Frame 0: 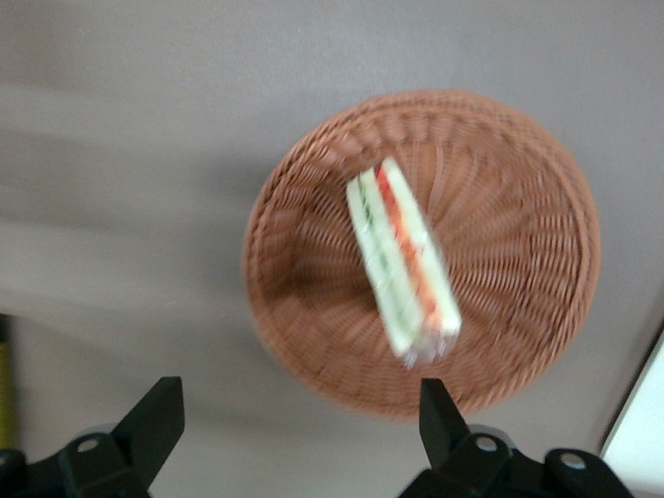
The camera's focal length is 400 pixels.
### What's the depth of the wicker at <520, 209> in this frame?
around 35.4 centimeters

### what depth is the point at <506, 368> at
around 37.1 centimeters

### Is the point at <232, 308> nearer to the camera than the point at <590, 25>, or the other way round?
the point at <590, 25>

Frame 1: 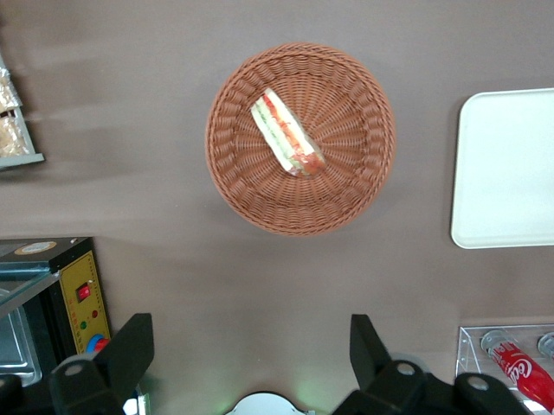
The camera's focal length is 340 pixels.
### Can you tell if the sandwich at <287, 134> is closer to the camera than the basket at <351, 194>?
yes

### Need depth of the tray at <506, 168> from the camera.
around 56.7 centimeters

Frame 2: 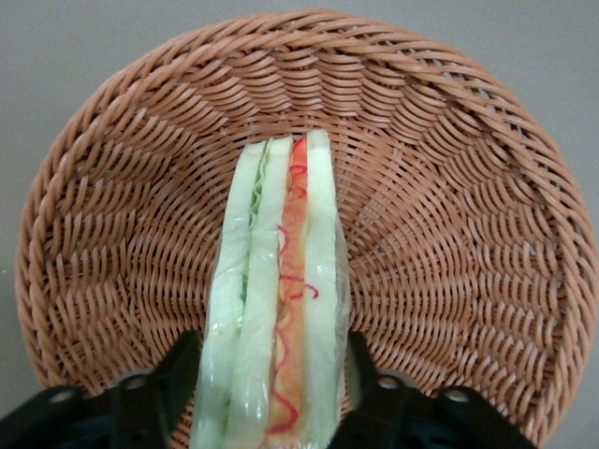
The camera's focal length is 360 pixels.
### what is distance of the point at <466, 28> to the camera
around 20.1 centimeters

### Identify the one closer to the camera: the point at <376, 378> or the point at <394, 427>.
the point at <394, 427>

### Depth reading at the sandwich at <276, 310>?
around 13.2 centimeters

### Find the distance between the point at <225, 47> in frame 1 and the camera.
around 53.6 centimeters

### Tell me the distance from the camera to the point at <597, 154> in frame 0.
around 35.1 centimeters

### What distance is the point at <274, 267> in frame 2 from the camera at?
around 14.0 centimeters

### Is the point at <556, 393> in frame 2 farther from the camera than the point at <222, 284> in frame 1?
no

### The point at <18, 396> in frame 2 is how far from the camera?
around 26.2 centimeters

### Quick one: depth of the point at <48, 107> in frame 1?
around 57.2 centimeters

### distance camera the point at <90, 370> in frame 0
around 44.1 centimeters

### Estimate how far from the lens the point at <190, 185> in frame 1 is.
around 59.8 centimeters

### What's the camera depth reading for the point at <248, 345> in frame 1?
around 67.9 centimeters

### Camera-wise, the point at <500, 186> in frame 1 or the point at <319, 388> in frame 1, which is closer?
the point at <500, 186> in frame 1

